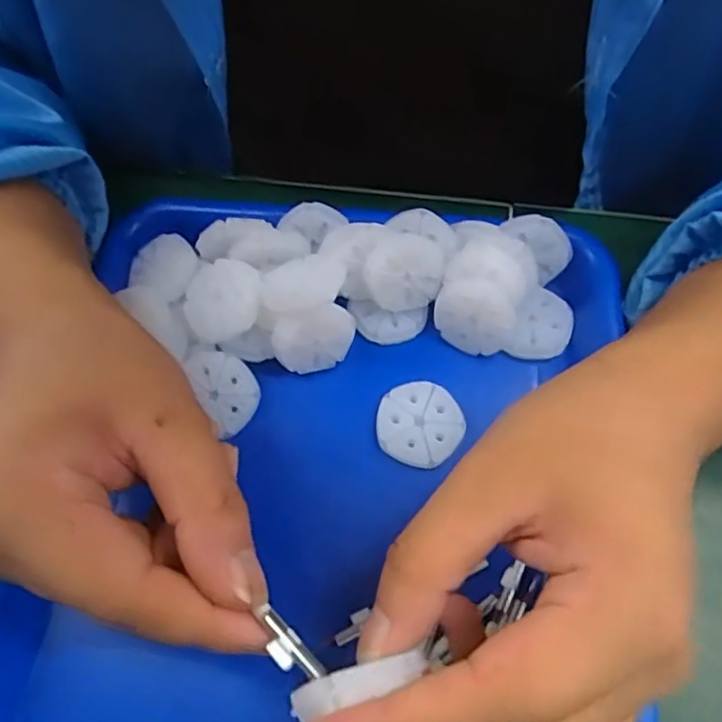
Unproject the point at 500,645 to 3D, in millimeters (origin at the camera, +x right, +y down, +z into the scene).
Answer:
(34, 69, 153)

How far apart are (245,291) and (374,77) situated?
0.195 meters

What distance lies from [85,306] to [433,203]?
20.0cm

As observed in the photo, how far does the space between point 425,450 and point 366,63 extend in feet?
0.826

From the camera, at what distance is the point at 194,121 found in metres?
0.337

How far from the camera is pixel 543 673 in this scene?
14.8cm

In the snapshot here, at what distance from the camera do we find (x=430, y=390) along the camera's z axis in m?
0.292

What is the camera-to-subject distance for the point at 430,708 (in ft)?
0.486

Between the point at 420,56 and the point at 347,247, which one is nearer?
the point at 347,247

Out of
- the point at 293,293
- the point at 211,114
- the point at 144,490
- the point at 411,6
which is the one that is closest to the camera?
the point at 144,490

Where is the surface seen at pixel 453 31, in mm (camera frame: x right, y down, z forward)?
(57, -202, 391)

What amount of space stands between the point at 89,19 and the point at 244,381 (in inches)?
6.95

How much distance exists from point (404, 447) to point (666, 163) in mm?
205

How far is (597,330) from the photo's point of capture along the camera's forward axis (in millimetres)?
297

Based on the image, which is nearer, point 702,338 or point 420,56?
point 702,338

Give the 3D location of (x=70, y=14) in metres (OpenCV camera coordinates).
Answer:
(-0.129, -0.154, 0.283)

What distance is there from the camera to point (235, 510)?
0.183 m

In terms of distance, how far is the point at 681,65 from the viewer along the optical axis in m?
0.272

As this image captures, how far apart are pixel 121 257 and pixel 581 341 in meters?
0.228

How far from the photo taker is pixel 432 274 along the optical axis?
0.965 ft

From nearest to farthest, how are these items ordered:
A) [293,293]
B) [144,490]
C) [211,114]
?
[144,490] → [293,293] → [211,114]

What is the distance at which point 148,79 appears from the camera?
1.034 ft

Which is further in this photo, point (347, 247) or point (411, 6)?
point (411, 6)
